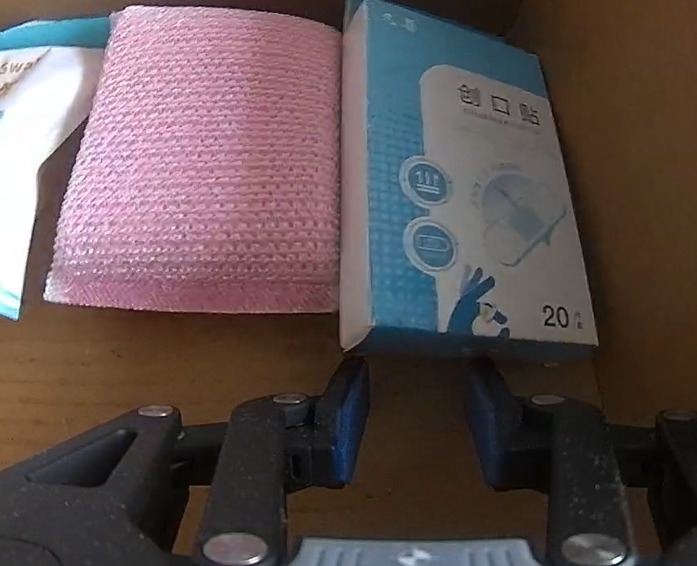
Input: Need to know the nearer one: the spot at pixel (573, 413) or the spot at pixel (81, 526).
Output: The spot at pixel (81, 526).
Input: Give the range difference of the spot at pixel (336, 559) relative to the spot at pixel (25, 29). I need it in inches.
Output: -5.1 in.
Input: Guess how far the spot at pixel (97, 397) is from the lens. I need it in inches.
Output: 6.6 in.
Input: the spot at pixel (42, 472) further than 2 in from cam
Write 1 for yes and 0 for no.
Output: 1
